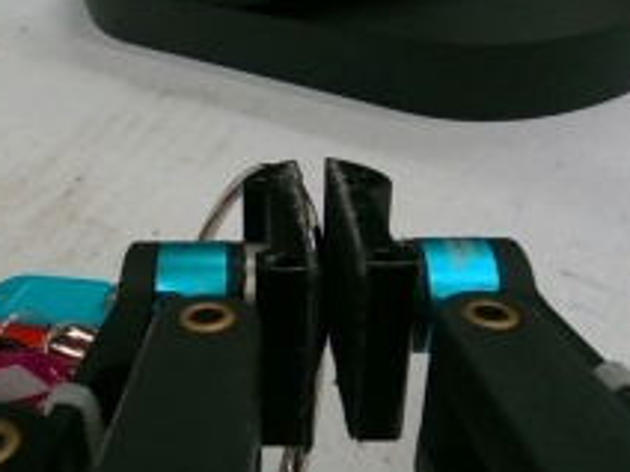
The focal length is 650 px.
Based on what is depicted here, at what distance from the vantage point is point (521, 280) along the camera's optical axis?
0.305 feet

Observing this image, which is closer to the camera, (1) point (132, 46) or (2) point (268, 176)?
(2) point (268, 176)

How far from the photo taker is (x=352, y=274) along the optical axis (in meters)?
0.092

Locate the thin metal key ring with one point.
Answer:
(224,215)

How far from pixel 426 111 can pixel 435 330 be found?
16.1cm

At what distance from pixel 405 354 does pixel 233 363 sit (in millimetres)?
32

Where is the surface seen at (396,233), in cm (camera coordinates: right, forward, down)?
(2.4, 19.7, -0.1)

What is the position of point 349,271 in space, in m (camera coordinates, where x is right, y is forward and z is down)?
(0.005, 0.093, 0.005)

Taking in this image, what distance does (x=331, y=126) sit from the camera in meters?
0.236

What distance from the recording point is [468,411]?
2.75 inches

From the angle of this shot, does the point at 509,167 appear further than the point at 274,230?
Yes

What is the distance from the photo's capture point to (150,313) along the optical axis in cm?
8.8

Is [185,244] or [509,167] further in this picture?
[509,167]

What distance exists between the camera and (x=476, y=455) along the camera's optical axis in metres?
0.073

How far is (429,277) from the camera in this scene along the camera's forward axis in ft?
0.303

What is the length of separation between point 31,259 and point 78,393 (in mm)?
161

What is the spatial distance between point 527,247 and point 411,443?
67 millimetres

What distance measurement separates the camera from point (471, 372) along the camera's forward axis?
2.74 inches
